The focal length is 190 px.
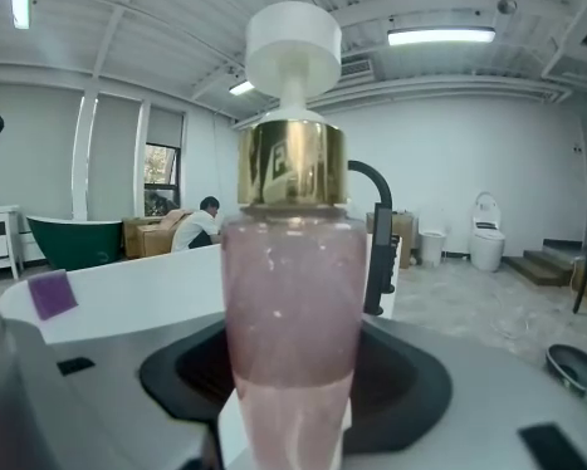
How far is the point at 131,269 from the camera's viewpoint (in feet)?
1.71

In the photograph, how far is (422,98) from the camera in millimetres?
2213

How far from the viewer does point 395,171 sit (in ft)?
8.77

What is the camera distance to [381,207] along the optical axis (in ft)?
0.97

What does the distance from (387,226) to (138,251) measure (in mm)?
2879

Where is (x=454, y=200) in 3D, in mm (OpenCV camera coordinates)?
(2353, -475, 2265)

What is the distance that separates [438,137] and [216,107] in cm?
405.7

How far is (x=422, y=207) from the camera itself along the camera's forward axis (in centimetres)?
253.0

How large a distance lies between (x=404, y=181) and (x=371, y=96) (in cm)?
151.2

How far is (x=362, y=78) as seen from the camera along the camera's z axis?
2.17 metres

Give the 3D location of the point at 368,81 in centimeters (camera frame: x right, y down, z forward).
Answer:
(113.1, -227.1, 221.3)

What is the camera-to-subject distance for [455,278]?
1.72 metres

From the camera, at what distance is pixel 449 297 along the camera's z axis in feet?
4.49

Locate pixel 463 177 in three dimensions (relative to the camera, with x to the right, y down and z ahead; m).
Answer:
(2.467, -0.795, 2.143)

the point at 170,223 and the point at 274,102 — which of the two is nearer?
the point at 170,223

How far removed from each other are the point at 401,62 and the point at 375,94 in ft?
2.18

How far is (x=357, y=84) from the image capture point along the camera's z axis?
91.69 inches

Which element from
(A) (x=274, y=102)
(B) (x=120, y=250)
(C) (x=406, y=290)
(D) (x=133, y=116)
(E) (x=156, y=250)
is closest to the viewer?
(C) (x=406, y=290)

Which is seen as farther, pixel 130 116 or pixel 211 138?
pixel 211 138

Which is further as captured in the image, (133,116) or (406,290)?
(133,116)

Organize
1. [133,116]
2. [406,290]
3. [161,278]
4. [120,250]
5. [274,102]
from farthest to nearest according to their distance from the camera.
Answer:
[274,102], [133,116], [120,250], [406,290], [161,278]

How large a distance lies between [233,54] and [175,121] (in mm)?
1824

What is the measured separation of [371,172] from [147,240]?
227.0cm
